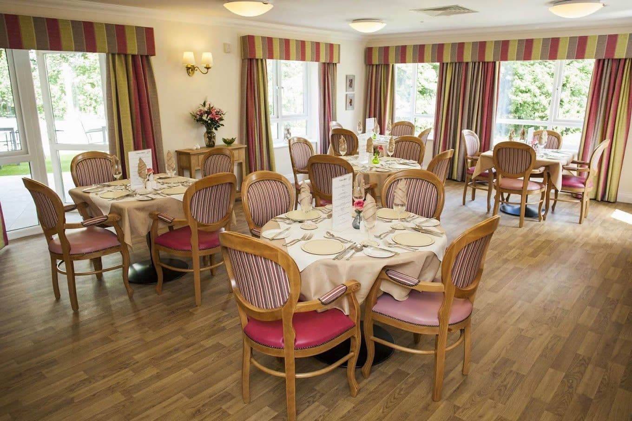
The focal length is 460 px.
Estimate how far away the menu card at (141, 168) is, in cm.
386.3
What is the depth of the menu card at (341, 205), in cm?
278.7
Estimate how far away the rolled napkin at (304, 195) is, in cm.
307.6
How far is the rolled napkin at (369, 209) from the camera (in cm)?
263.5
